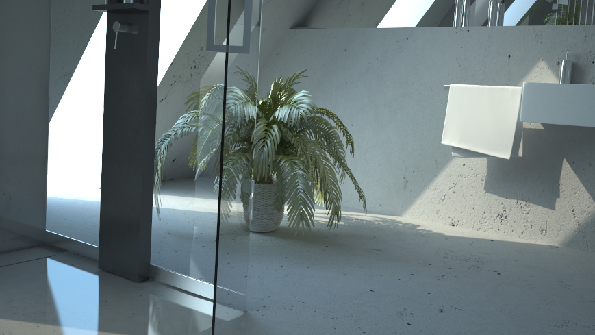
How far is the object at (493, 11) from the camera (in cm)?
363.4
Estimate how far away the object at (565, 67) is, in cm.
331.5
